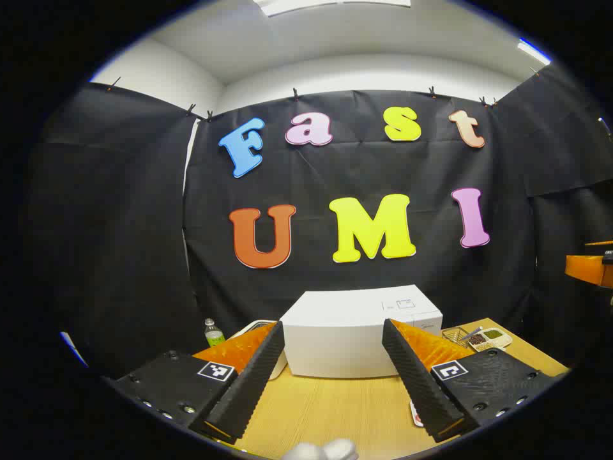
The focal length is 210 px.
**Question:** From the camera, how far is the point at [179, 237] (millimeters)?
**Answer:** 809

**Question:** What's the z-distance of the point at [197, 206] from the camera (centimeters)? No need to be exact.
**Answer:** 86

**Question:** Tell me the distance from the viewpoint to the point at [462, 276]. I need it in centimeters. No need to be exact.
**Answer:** 63

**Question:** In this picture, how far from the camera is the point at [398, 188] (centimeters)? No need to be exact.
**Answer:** 75

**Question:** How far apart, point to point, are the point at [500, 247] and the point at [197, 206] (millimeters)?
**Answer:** 1382

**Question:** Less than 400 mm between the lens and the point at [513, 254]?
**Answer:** No

